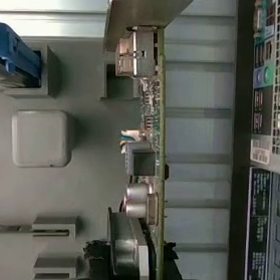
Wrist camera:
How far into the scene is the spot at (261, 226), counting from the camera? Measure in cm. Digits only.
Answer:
34.0
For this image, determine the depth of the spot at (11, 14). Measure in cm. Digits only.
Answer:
33.0
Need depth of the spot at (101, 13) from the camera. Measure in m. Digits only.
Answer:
0.336
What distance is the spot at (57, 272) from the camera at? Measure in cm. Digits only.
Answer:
31.6
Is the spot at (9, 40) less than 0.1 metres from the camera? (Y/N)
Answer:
N
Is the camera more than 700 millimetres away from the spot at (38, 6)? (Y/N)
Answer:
N
